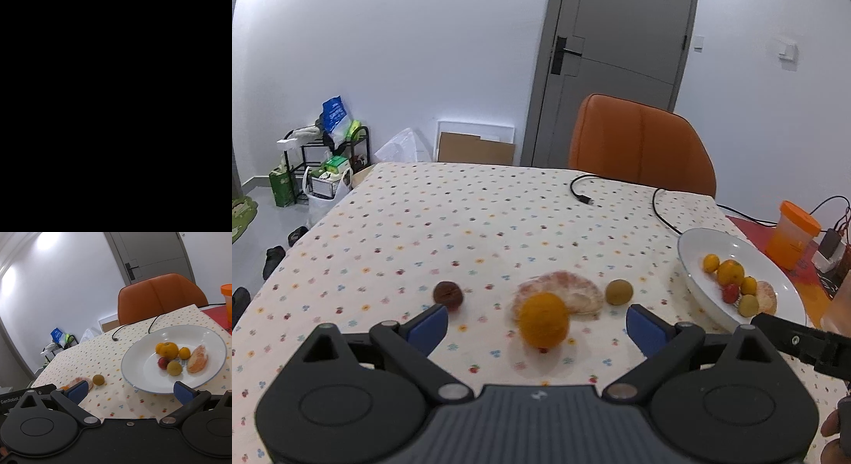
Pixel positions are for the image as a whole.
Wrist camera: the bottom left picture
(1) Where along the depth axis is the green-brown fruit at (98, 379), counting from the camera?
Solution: The green-brown fruit at (98, 379) has a depth from the camera of 28.8 cm.
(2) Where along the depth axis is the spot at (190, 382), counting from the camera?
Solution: The spot at (190, 382) has a depth from the camera of 18.8 cm.
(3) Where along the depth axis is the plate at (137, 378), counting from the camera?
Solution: The plate at (137, 378) has a depth from the camera of 23.4 cm.
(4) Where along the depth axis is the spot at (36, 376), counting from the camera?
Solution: The spot at (36, 376) has a depth from the camera of 243.0 cm.
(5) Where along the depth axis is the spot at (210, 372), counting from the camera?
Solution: The spot at (210, 372) has a depth from the camera of 16.2 cm.
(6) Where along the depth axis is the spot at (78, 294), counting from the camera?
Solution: The spot at (78, 294) has a depth from the camera of 165.6 cm.
